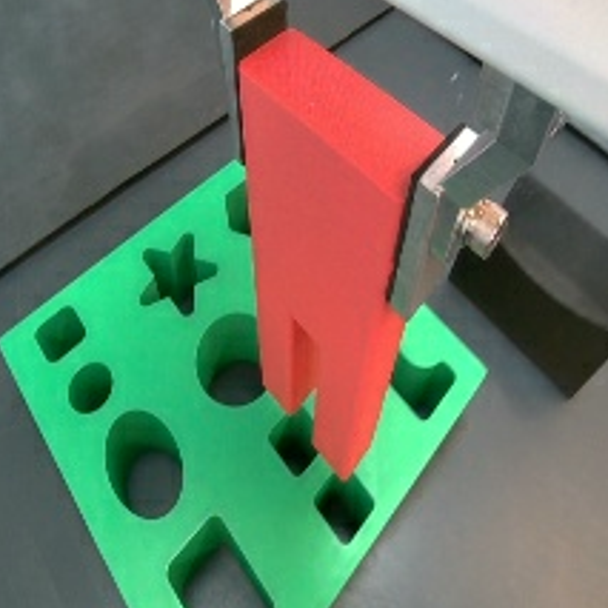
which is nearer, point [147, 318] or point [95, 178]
point [147, 318]
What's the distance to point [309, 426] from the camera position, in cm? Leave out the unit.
29.1
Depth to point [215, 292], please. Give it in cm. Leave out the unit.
31.3
